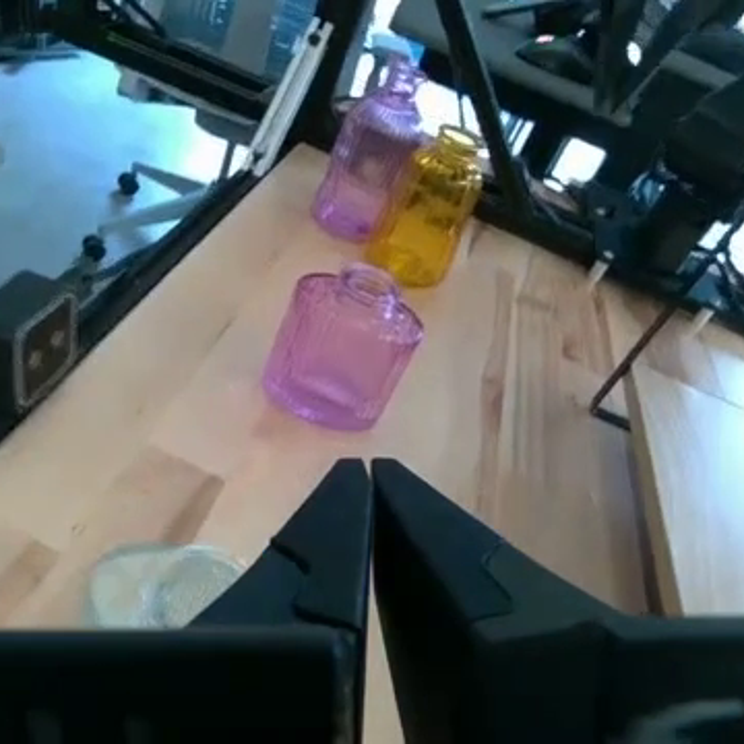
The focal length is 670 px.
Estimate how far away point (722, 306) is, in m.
0.622
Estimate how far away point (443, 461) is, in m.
0.377
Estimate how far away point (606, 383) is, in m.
0.475
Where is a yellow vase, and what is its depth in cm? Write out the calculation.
Location: (435, 195)
Opposite edges: (394, 188), (465, 222)
Span in pixels = √((465 − 394)² + (222 − 188)²) = 79 px
Real span ≈ 5.7 cm
Distance = focal length × real span / span in pixels = 670 × 5.7 / 79 = 48.3 cm
